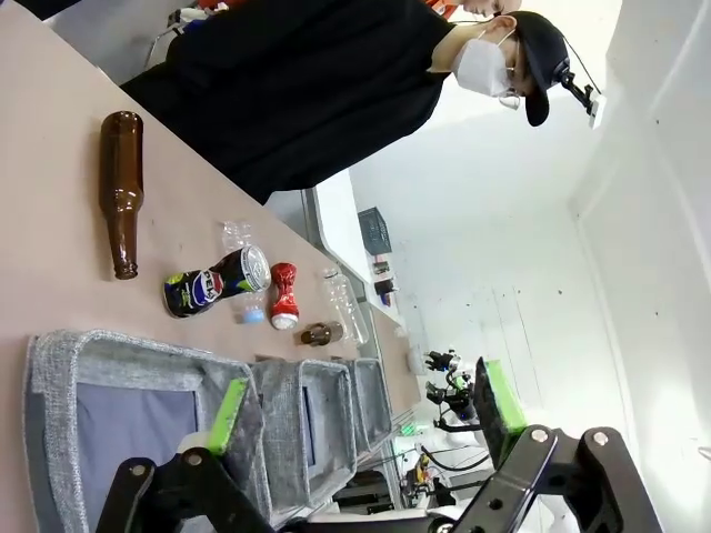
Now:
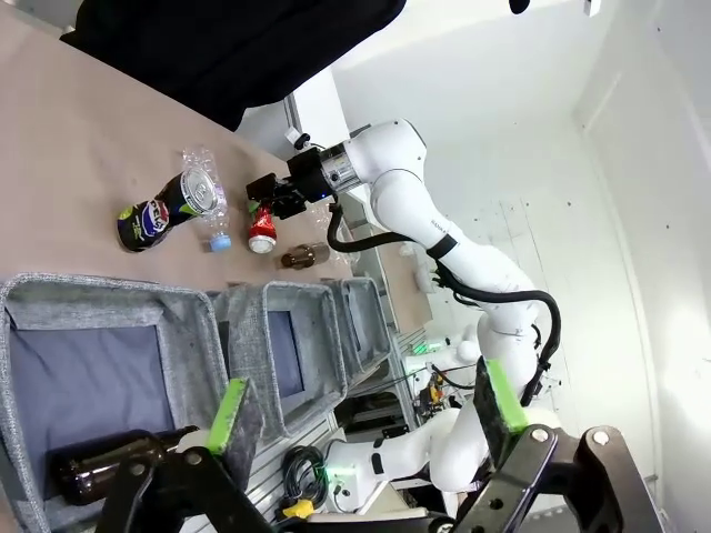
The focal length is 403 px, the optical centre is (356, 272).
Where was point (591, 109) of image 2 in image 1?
[587, 199]
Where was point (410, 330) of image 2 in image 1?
[400, 411]
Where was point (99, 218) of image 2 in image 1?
[148, 279]
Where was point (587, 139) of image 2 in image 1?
[580, 229]
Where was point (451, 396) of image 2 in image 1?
[435, 478]
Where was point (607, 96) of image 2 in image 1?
[603, 187]
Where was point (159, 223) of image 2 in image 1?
[211, 294]
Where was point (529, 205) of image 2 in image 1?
[521, 293]
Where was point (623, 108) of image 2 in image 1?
[619, 199]
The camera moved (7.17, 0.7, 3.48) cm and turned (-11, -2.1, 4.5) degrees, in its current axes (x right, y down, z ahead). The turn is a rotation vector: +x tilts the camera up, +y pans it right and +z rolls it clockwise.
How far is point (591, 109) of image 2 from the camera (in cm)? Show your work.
Same point in image 1: (587, 199)
Lens distortion: too large to triangulate
Depth: about 271.5 cm
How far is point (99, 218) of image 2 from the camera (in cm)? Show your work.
Same point in image 1: (148, 279)
Lens distortion: too large to triangulate
Depth: about 41.0 cm
